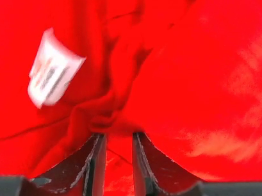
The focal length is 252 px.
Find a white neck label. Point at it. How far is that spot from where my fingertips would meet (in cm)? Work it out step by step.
Where the fingertips would meet: pixel (117, 133), depth ≈ 14.9 cm
White neck label: pixel (54, 69), depth ≈ 11.5 cm
Forward = object depth - fingertip depth = 11.5 - 14.9 = -3.4 cm
Right of the fingertips ≈ -2.8 cm
Down from the fingertips ≈ -3.4 cm
Total distance = √(forward² + right² + down²) = √((-3.4)² + (-2.8)² + (-3.4)²) = 5.6 cm
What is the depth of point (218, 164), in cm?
17.1
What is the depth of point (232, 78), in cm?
14.1
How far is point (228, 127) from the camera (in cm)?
15.4
